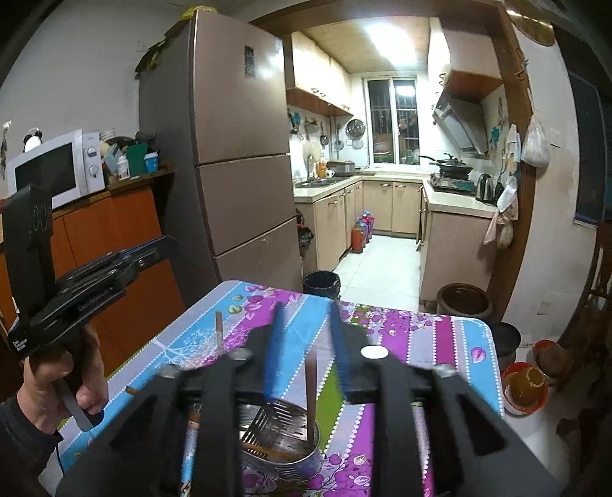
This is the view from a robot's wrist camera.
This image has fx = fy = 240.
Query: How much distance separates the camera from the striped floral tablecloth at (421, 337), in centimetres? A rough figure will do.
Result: about 44 cm
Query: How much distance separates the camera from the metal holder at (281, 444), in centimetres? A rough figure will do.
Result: about 26 cm
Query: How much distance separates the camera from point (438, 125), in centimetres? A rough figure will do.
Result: about 243 cm
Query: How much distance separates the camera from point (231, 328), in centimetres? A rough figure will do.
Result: about 52 cm
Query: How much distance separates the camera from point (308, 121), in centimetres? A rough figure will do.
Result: about 249 cm
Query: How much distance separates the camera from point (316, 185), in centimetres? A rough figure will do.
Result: about 212 cm
